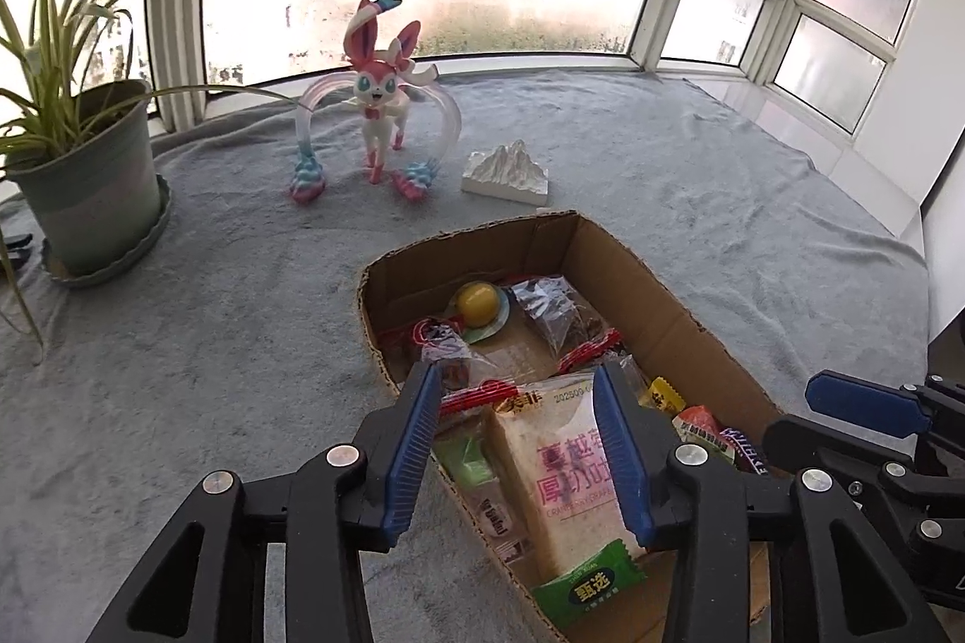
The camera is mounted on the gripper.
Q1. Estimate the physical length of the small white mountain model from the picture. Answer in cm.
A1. 8.0 centimeters

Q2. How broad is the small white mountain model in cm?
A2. 5.6 centimeters

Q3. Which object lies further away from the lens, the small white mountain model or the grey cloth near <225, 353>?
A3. the small white mountain model

